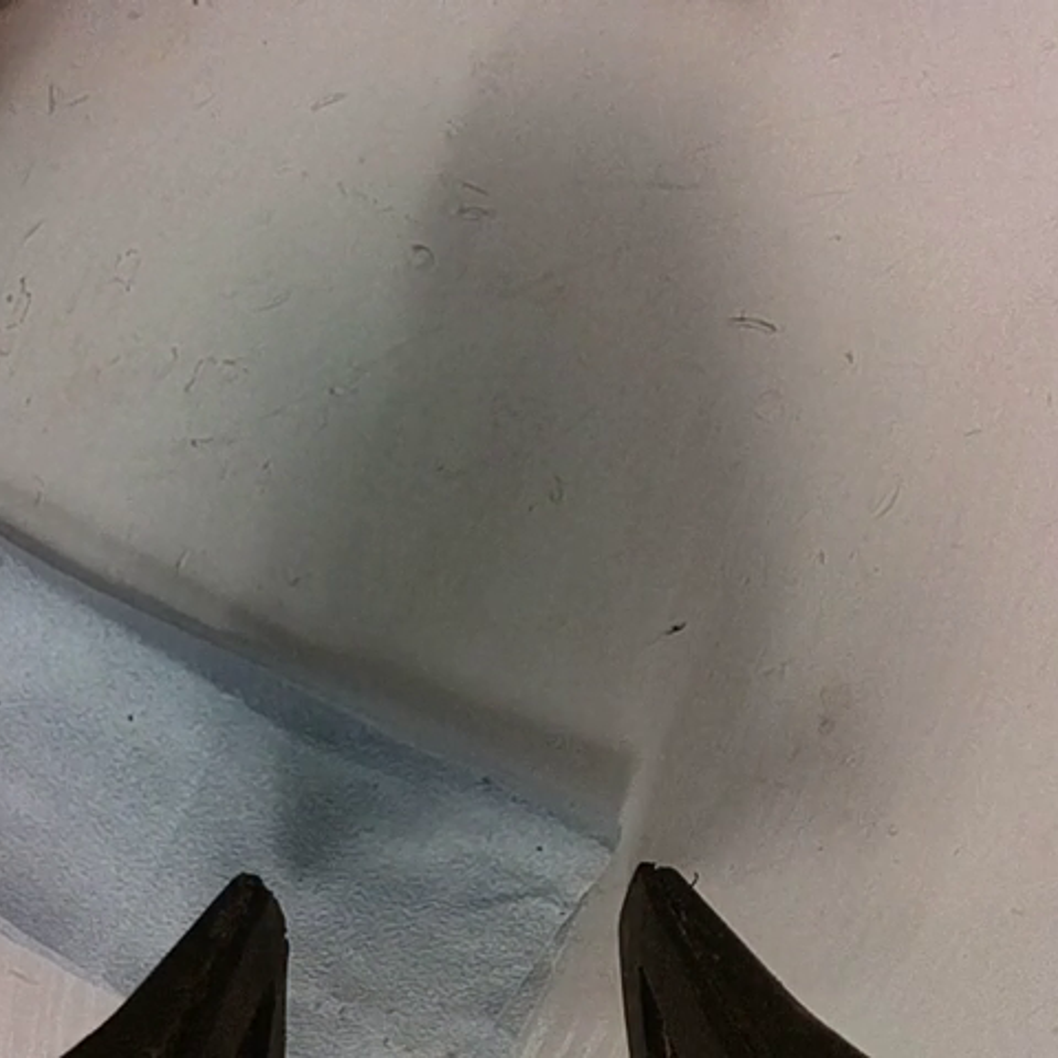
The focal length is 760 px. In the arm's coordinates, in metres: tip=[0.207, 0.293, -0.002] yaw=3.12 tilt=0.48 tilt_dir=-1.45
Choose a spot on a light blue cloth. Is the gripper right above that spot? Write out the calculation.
Light blue cloth: pixel (62, 759)
Going straight down, the gripper lands at: (458, 888)
Gap right in the picture ≈ -0.062 m
Gap up in the picture ≈ 0.016 m
Picture right, in the arm's axes = (cos(yaw), sin(yaw)) = (cos(3.12), sin(3.12)) = (-1.000, 0.022)
Picture up, in the arm's axes = (-sin(yaw), cos(yaw)) = (-0.022, -1.000)
Move = gap right × picture right + gap up × picture up = -0.062 × (-1.000, 0.022) + 0.016 × (-0.022, -1.000) = (0.062, -0.017) m
New position = tip + move = (0.207, 0.293) + (0.062, -0.017) = (0.269, 0.276) m
Distance to move = √(0.062² + (-0.017)²) = 0.064 m
Lined up (within 0.02 m)? 0.064 ≥ 0.02, so no
